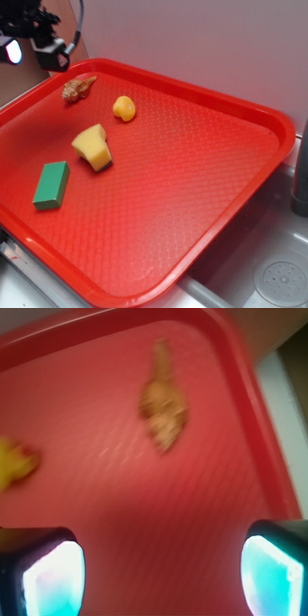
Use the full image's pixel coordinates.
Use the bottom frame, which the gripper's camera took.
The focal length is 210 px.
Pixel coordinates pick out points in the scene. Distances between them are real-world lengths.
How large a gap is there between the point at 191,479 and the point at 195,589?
8.5 centimetres

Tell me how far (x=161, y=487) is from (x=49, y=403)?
10.4 cm

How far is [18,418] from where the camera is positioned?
151mm

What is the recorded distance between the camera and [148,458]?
160 millimetres

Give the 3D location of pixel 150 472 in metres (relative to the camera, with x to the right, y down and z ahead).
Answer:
(-0.003, 0.008, 0.159)

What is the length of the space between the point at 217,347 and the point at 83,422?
12.0 cm

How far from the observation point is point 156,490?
15.9cm

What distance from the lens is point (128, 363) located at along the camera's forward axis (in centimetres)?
16.1

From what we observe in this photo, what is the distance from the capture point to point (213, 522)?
0.162 m

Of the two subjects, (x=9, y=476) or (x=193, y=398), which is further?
(x=193, y=398)

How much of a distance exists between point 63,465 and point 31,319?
0.112 metres

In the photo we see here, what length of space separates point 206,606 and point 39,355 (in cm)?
23.2

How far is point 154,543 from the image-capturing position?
0.157 metres

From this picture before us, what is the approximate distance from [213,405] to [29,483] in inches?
5.94

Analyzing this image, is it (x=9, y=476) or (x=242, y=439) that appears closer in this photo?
(x=9, y=476)

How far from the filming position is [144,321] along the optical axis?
0.163 meters

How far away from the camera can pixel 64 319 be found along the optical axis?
145 mm

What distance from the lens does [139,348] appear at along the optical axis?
0.535 feet

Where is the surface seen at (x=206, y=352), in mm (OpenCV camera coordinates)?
(43, -89, 169)

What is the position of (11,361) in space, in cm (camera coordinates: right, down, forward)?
(-10.5, -7.5, 14.8)
